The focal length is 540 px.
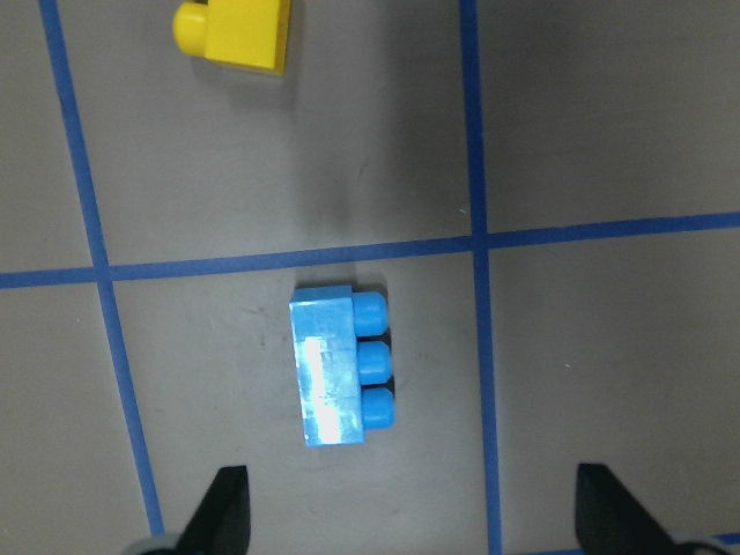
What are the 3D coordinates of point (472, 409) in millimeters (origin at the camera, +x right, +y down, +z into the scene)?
(67, 88, 363)

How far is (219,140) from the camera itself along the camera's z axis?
0.318 meters

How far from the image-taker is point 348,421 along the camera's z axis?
0.329 metres

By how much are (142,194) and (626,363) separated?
327 mm

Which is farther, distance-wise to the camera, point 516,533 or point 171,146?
point 516,533

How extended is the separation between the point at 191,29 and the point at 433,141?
145mm

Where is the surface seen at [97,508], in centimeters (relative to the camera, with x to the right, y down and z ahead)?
(-19.2, 16.0, 37.4)

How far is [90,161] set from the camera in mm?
318

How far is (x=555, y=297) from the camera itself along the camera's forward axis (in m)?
0.345

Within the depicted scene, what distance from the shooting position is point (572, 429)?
36.7 cm

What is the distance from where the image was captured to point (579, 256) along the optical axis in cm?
33.9

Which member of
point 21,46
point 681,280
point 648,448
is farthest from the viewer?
point 648,448

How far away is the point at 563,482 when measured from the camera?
1.237 feet

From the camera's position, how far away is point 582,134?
321 mm

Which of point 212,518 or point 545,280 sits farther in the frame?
point 545,280

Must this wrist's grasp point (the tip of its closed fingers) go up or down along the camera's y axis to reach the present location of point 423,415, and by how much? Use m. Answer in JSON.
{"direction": "down", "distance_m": 0.035}

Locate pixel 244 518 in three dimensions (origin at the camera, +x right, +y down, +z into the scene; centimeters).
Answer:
(-3.4, 6.2, 14.0)

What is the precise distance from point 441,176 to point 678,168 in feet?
0.475

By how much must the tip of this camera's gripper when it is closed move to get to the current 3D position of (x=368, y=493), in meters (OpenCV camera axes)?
(-0.016, 0.092, 0.216)

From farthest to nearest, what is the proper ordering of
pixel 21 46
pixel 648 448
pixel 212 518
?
pixel 648 448, pixel 21 46, pixel 212 518

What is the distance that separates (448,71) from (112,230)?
0.732 ft

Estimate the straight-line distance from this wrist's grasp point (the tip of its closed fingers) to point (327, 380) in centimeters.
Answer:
16.7

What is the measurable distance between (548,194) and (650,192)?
2.48 inches

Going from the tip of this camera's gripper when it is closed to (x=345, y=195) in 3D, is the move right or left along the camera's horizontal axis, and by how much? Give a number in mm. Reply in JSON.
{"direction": "left", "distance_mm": 29}

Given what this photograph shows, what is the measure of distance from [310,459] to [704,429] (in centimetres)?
27.3

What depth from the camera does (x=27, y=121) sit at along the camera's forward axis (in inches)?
12.29

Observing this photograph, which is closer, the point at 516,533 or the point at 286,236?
the point at 286,236
